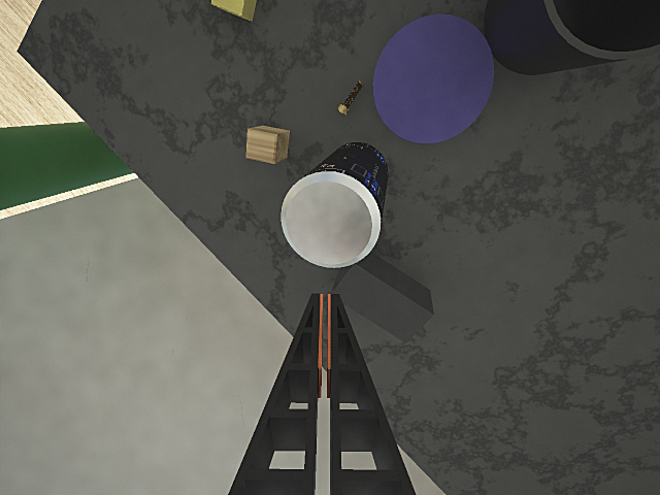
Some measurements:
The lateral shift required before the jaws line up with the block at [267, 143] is 1.8 in to the left.
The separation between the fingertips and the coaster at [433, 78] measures 7.9 in.
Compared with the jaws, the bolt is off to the right.
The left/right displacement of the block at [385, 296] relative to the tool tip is 1.9 in to the right.
